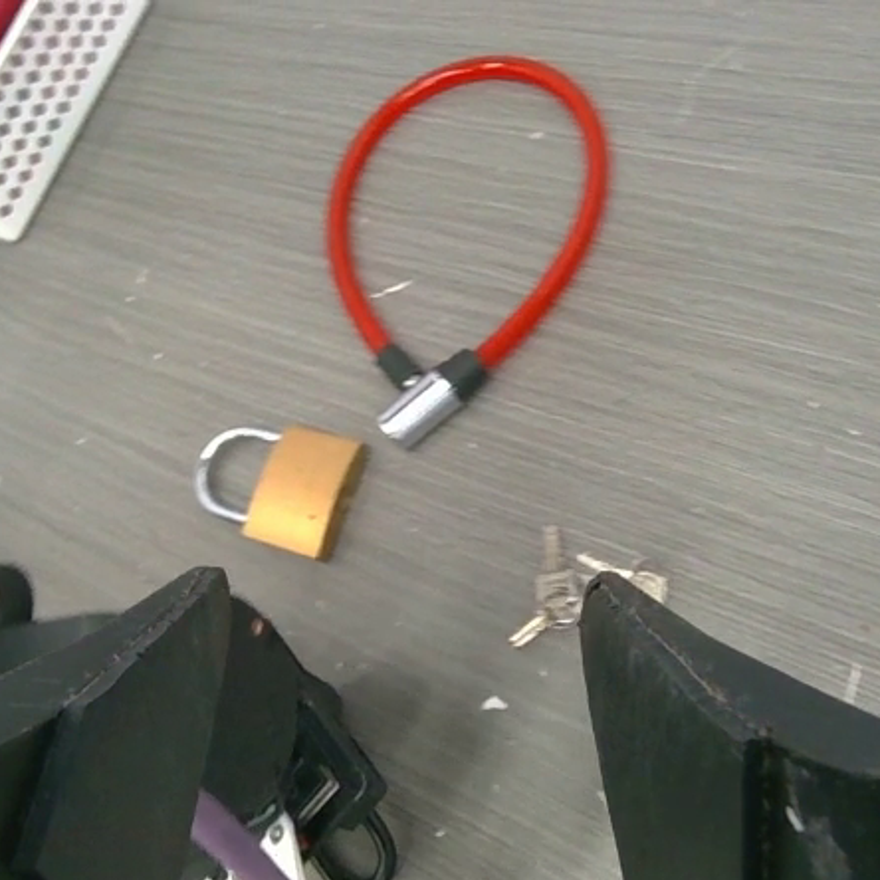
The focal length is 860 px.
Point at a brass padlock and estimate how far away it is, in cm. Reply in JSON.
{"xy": [312, 470], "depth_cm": 45.7}
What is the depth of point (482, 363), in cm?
44.0
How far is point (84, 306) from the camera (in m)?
0.584
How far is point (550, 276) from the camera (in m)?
0.450
